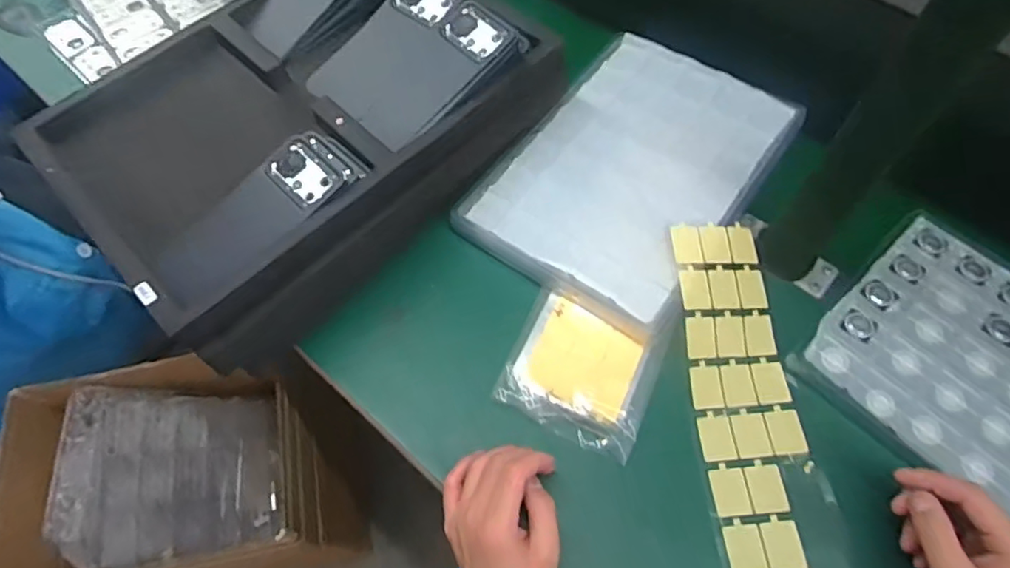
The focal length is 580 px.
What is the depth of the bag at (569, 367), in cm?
49.1
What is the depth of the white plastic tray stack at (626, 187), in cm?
58.1
